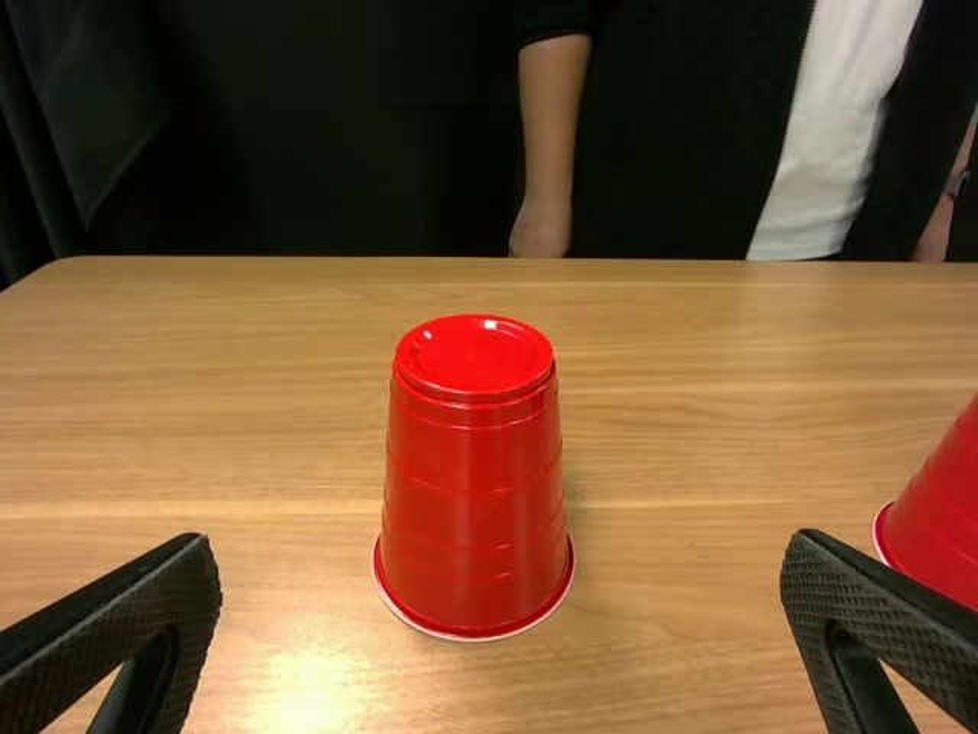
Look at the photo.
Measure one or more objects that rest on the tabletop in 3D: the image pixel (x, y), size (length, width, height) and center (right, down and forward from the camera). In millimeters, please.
1. red plastic cup: [474, 543], [70, 69, 113], [-5, 50, 244] mm

